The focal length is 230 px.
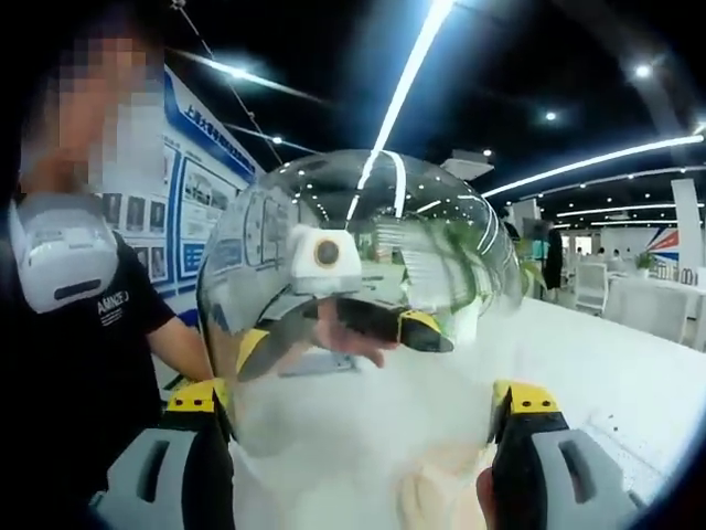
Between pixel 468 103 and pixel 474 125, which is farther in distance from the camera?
pixel 474 125

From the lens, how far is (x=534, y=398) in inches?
2.61

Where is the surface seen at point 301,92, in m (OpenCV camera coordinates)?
(-0.713, -2.095, 2.070)

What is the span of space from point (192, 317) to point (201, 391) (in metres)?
2.218

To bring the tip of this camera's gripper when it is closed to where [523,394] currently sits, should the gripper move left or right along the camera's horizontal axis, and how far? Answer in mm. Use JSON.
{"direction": "right", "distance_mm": 55}

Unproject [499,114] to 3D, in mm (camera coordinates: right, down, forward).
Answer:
(1712, -1985, 2077)

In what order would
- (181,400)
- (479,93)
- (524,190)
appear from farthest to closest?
(524,190), (479,93), (181,400)

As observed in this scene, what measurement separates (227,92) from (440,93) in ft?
7.848

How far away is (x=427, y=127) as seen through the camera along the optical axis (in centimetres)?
275.5

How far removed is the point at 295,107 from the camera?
7.740 ft

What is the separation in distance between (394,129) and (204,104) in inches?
99.28

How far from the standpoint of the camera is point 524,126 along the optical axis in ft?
6.901

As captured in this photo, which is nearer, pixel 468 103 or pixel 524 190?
pixel 468 103

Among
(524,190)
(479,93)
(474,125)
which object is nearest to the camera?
(479,93)

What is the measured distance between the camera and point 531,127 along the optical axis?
206.5 cm

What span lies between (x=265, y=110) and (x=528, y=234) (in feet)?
13.713

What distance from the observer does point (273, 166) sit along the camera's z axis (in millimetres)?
3814

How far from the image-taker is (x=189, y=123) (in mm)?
1352

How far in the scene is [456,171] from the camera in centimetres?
354.9

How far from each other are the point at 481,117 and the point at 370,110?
1.455 meters

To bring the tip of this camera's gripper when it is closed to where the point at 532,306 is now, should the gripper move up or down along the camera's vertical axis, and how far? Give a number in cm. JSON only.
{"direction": "down", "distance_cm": 10.6}

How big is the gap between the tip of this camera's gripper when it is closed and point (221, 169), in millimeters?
2907

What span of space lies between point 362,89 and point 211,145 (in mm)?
1760

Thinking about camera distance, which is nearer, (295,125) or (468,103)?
(468,103)

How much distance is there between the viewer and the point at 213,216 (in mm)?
2106

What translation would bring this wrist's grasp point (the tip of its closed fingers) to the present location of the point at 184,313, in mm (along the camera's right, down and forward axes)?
(-1540, 295, 1439)

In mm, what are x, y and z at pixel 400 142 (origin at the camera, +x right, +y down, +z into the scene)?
(598, -2030, 3260)
